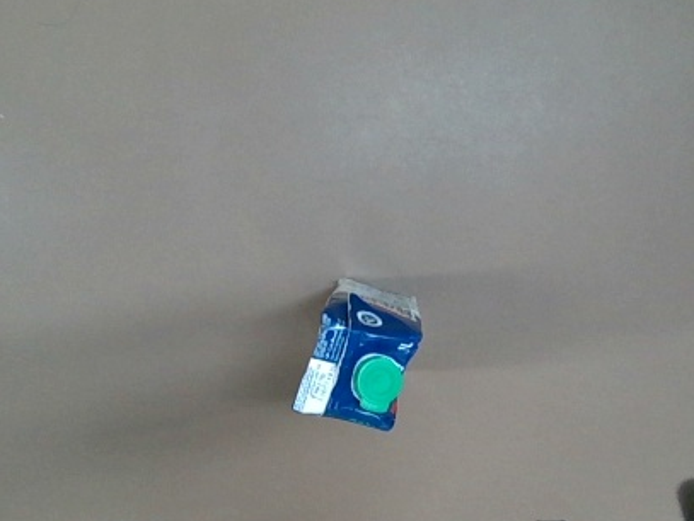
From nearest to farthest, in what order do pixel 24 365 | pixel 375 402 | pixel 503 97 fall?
1. pixel 375 402
2. pixel 503 97
3. pixel 24 365

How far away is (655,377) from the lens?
0.624 metres

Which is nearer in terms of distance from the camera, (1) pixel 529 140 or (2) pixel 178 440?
(1) pixel 529 140

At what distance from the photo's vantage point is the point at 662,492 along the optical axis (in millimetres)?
636

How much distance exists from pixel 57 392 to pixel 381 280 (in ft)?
1.080

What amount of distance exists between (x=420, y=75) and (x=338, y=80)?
2.90 inches

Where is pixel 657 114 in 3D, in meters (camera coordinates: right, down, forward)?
(0.286, -0.134, 0.597)

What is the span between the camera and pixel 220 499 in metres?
0.649

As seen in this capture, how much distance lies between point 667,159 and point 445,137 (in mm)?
208

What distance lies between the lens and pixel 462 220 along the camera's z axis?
2.010 ft

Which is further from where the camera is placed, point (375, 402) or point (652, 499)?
point (652, 499)

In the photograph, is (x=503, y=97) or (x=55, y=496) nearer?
(x=503, y=97)

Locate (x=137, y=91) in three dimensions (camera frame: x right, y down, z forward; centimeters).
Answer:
(-18.7, -15.1, 60.8)

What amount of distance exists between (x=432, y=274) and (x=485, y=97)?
0.169 m

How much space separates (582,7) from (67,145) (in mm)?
480

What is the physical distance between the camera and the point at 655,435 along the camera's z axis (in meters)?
0.630

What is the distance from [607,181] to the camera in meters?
0.605

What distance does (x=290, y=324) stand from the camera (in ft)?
2.060

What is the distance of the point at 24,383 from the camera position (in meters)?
0.641

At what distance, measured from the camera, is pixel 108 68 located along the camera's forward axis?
0.607 meters

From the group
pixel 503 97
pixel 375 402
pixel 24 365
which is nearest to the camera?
pixel 375 402

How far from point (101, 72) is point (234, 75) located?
118 mm

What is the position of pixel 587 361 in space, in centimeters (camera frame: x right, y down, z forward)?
(23.3, 9.9, 62.4)
